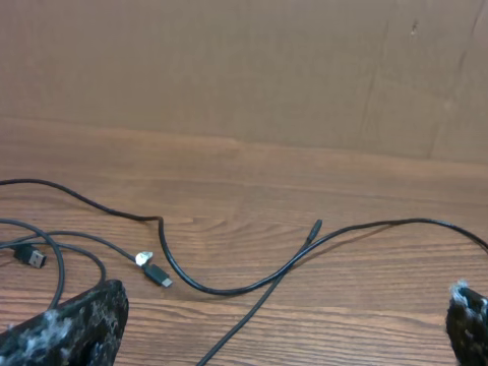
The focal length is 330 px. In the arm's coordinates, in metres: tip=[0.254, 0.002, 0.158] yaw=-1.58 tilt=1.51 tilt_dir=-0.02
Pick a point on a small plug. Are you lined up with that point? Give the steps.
Small plug: at (29, 255)
Going straight down, the gripper lands: below the picture
Offset right in the picture ≈ -0.223 m
Offset up in the picture ≈ 0.163 m
Picture right, in the arm's axes = (cos(yaw), sin(yaw)) = (cos(-1.58), sin(-1.58)) = (-0.009, -1.000)
Picture up, in the arm's axes = (-sin(yaw), cos(yaw)) = (1.000, -0.009)
Move = offset right × picture right + offset up × picture up = -0.223 × (-0.009, -1.000) + 0.163 × (1.000, -0.009) = (0.165, 0.222) m
New position = tip + move = (0.254, 0.002) + (0.165, 0.222) = (0.419, 0.224) m
Distance to move = √(0.165² + 0.222²) = 0.277 m
Lined up (within 0.02 m)? 0.277 ≥ 0.02, so no
